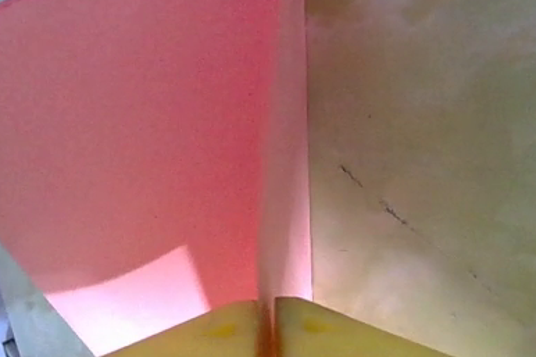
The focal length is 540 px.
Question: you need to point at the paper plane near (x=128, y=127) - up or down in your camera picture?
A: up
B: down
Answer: A

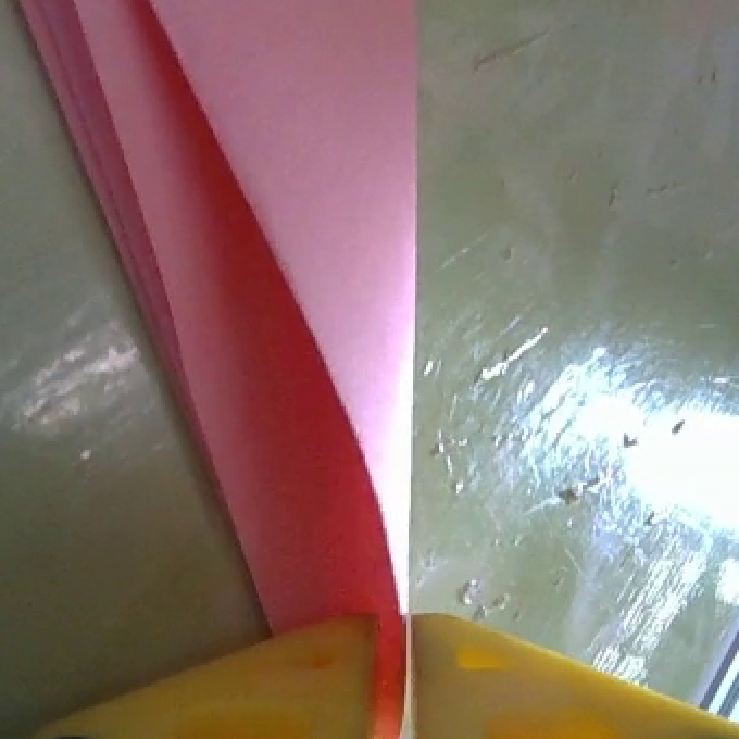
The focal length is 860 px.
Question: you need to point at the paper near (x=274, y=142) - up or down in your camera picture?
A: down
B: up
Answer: B

